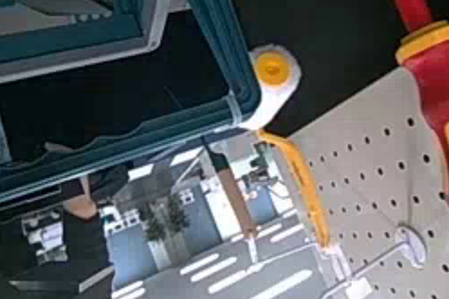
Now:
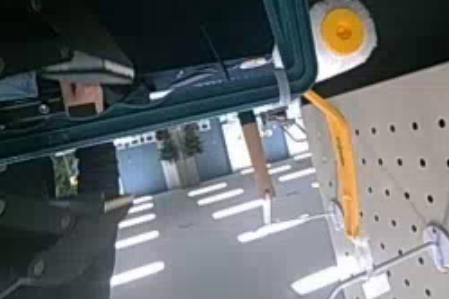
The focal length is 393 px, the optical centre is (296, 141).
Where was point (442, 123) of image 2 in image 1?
[387, 131]
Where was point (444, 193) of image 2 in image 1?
[403, 194]
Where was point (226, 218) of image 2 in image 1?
[223, 290]
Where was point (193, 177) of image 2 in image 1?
[183, 253]
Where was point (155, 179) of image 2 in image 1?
[143, 264]
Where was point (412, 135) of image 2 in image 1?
[366, 149]
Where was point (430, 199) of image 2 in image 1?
[393, 202]
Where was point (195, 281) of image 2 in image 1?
out of view
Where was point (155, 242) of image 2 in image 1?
out of view
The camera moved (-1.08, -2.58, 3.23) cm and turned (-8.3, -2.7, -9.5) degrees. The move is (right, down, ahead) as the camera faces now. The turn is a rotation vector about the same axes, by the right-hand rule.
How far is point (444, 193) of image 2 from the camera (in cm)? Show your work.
Match in image 1: (403, 194)
Lens distortion: small
With the camera's turn undone = (403, 194) rotated by (8.3, 2.7, 9.5) degrees = (416, 156)
Parallax in y = 156 - 193 = -37 px
Pixels from centre = 156 - 141 = 15 px
Depth = (focal length * move down - pixels from centre * move ahead) / parallax = (393 * (-2.58) - 15 * 3.23) / (-37) = (-1013.94 - 48.45) / (-37) = -1062.39 / (-37) = 28.7 cm
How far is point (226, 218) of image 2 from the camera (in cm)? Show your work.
Match in image 1: (223, 290)
Lens distortion: small
With the camera's turn undone = (223, 290) rotated by (8.3, 2.7, 9.5) degrees = (227, 215)
Parallax in y = 215 - 218 = -3 px, too small to triangulate
Depth by eye: about 348.7 cm
